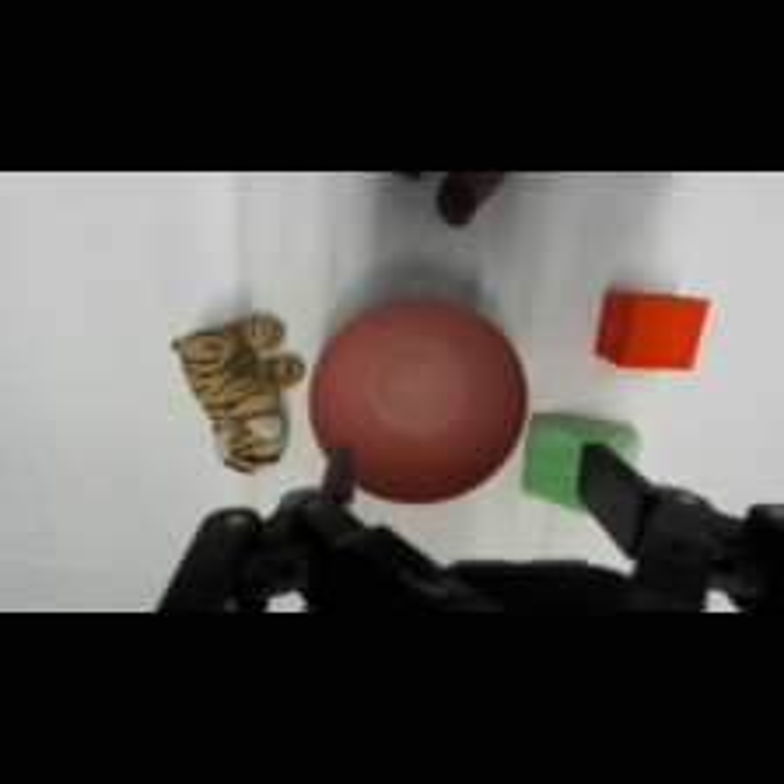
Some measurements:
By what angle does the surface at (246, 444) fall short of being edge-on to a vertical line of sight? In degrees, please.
80 degrees
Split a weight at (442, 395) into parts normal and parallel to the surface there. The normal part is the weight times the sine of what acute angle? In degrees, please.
86 degrees
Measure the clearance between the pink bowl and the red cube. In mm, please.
74 mm
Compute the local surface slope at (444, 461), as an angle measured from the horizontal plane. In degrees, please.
60 degrees
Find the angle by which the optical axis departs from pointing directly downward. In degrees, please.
17 degrees
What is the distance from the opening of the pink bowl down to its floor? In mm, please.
54 mm
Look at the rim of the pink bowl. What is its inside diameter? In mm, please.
165 mm
